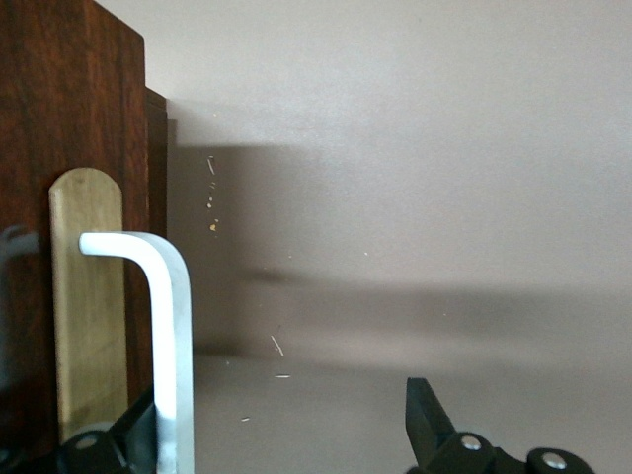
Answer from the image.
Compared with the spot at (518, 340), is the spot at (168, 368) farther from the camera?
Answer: No
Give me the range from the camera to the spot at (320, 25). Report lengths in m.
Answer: ~0.262 metres
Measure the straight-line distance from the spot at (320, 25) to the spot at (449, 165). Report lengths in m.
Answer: ~0.131 metres
